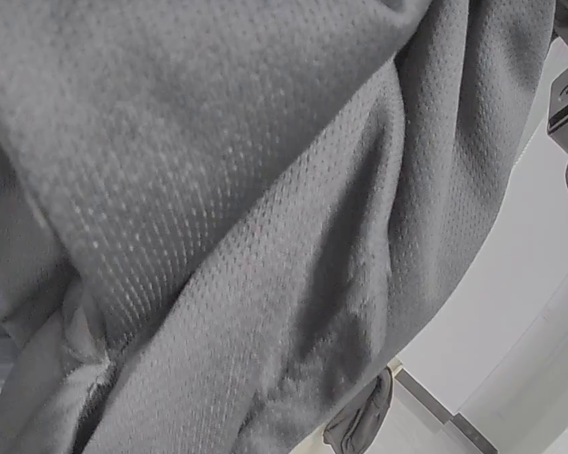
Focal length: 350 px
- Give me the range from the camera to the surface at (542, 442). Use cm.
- 131.0 centimetres
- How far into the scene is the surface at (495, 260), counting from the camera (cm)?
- 225.3 centimetres
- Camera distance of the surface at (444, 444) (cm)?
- 164.6 centimetres
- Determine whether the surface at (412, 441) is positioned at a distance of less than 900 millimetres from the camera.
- no
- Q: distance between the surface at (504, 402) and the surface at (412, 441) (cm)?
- 117.0 centimetres
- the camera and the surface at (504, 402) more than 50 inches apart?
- yes
